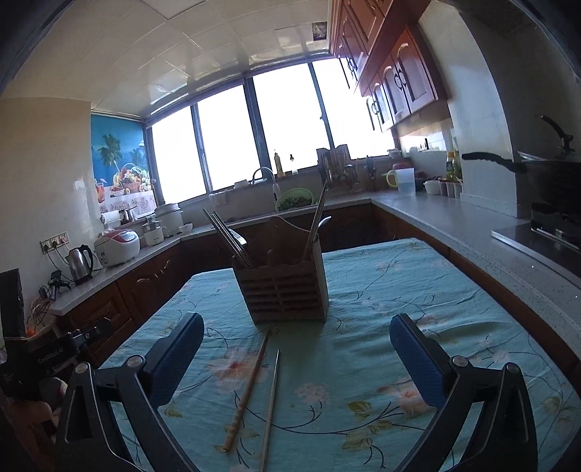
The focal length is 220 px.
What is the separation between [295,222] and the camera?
1.46m

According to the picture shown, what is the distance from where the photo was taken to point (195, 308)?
517 millimetres

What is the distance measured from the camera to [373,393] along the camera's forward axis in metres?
0.21

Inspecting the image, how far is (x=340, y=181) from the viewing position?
1.70 m

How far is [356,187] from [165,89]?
2.14 meters

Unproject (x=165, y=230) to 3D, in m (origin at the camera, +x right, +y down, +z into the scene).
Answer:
(-1.136, -0.157, 1.725)

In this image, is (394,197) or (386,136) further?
(386,136)

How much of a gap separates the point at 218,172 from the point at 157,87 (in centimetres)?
118.2

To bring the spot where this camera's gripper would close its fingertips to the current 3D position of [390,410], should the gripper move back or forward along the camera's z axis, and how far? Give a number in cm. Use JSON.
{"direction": "forward", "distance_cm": 4.8}

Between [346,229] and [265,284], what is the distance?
44.95 inches

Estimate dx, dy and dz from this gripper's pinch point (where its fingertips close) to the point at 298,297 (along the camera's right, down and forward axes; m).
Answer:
(0.005, 0.045, 0.242)

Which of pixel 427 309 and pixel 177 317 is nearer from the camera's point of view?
pixel 427 309

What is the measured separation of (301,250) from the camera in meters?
0.40

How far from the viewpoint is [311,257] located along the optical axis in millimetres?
343

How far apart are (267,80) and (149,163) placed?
162.0cm

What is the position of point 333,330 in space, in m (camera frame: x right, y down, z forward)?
(0.063, 0.134, 0.347)

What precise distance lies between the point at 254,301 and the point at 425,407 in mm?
324

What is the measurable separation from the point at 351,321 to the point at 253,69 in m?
2.45

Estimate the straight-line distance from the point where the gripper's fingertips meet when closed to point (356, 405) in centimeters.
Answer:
17.1

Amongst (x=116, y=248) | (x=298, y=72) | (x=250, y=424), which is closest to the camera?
(x=250, y=424)

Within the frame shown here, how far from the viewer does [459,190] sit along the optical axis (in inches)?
32.21

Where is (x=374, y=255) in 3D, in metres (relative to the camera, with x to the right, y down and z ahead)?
(0.220, 0.019, 0.595)

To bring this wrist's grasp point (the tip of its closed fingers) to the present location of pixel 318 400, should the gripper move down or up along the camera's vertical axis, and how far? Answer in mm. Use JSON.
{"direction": "down", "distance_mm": 144}

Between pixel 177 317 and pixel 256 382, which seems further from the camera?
pixel 177 317

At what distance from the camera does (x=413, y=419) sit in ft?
0.51

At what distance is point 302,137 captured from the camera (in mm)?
1948

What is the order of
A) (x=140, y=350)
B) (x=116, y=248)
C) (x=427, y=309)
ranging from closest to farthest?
(x=427, y=309), (x=140, y=350), (x=116, y=248)
